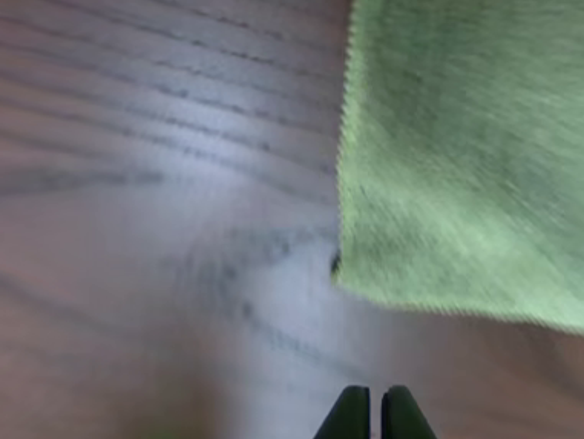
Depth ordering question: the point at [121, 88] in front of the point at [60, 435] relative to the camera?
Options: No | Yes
Yes
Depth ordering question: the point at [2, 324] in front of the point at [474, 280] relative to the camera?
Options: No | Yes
No
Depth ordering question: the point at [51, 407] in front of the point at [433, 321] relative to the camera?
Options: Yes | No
No
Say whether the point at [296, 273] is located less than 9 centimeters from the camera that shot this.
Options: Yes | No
No
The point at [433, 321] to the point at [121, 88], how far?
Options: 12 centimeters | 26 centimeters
12 centimeters
